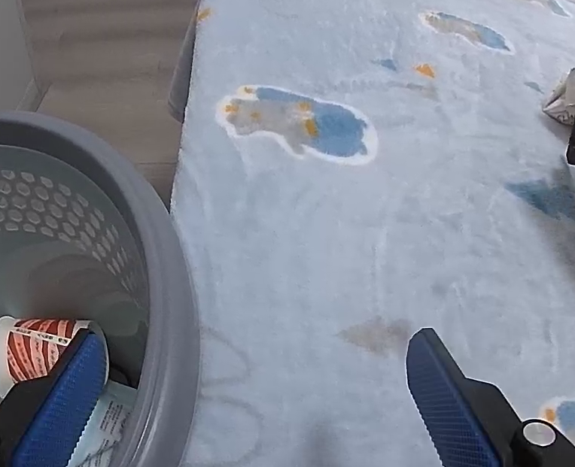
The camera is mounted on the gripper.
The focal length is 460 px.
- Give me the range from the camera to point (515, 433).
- 7.4 cm.
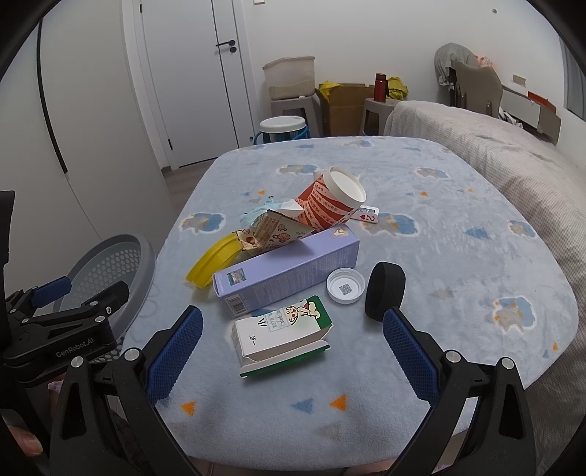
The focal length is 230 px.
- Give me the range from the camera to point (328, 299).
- 22.8 cm.
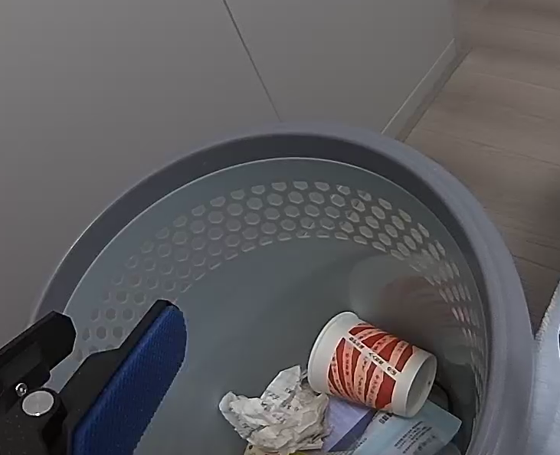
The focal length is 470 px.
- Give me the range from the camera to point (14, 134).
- 37.8 cm.
